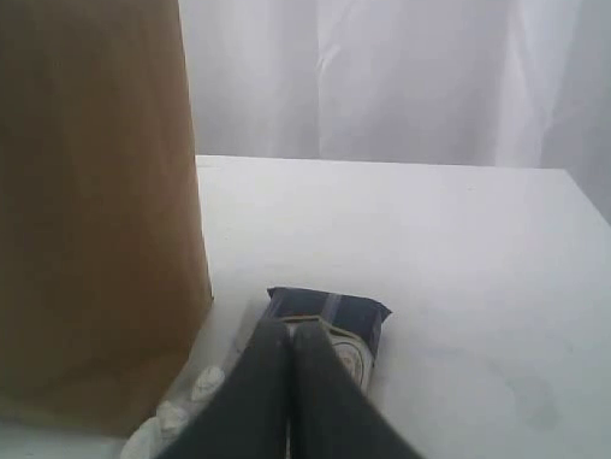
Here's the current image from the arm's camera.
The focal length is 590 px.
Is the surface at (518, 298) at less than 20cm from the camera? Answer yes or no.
no
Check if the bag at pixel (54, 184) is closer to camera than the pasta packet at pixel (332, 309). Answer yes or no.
yes
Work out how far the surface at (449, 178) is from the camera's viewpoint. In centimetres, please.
69.4cm
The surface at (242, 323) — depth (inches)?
17.8in
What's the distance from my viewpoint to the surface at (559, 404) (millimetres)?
387mm
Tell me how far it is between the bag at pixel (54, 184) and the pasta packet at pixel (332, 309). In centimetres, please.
21.2cm
